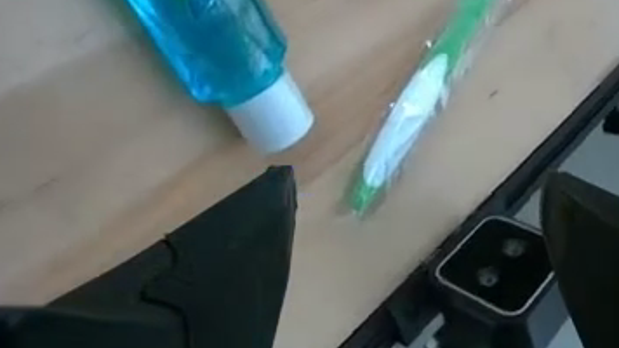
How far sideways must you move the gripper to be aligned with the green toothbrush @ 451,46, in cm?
2.4 centimeters right
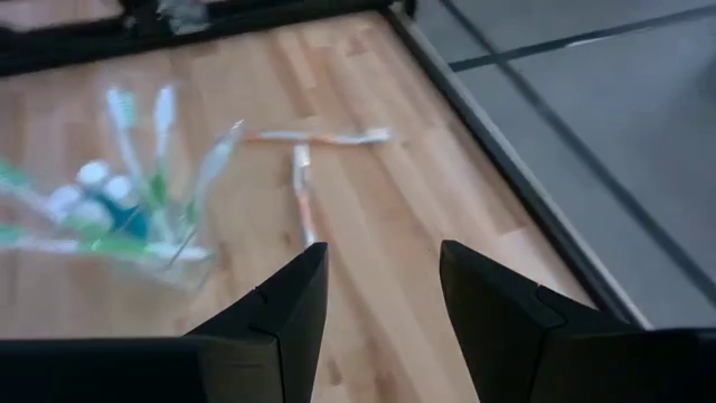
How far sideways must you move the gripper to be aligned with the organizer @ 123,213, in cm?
21.2 centimeters left
